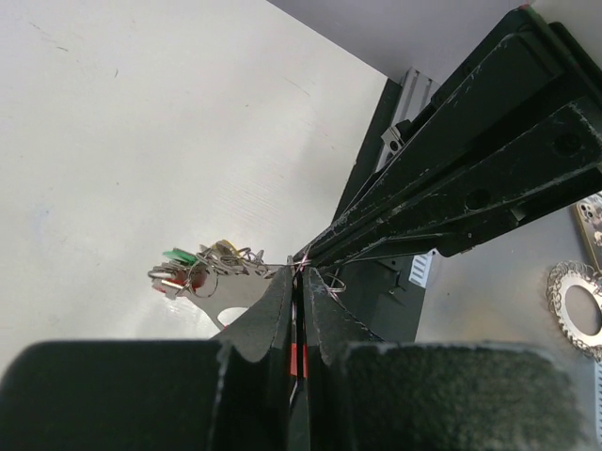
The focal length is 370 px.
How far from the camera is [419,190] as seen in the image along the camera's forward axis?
150mm

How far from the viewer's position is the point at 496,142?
139mm

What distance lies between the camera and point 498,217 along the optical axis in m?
0.167

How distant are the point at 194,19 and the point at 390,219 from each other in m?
0.540

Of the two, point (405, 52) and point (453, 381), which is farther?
point (405, 52)

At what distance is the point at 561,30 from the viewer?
0.414 feet

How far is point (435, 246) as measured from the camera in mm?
199

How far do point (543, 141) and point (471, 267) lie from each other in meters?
0.487

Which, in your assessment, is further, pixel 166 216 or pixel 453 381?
pixel 166 216

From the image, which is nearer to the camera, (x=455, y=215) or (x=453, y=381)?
(x=453, y=381)

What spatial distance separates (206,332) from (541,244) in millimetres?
583

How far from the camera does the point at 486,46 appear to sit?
0.142 meters

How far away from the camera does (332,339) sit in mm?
77

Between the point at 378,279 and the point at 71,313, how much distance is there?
36.1 cm

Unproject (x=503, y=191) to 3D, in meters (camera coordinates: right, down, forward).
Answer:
(0.073, -0.015, 0.134)

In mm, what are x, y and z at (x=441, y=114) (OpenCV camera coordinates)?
(54, -46, 143)

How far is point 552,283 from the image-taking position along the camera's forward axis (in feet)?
2.014

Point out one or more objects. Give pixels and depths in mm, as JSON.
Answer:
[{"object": "toothed metal disc", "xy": [578, 299], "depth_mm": 629}, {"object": "keys", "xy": [200, 269], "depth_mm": 198}]
